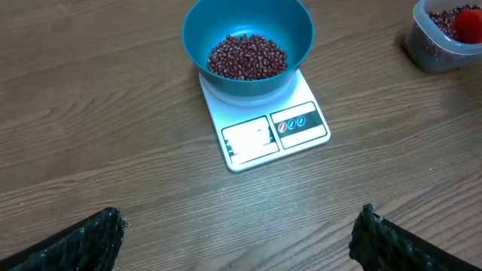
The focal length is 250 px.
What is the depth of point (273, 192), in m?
0.327
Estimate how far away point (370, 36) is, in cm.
43.6
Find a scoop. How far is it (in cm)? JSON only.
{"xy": [468, 22], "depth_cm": 36.1}
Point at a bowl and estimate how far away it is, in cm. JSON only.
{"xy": [276, 19], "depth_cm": 36.3}
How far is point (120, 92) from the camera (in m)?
0.396
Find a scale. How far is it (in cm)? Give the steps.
Location: (269, 125)
Opposite edges: (214, 124), (311, 92)
Span in pixels = √((311 − 214)² + (124 − 92)²) = 102 px
Actual span ≈ 15.1 cm
Depth = focal length × actual span ÷ span in pixels = 250 × 15.1 ÷ 102 = 37.0 cm
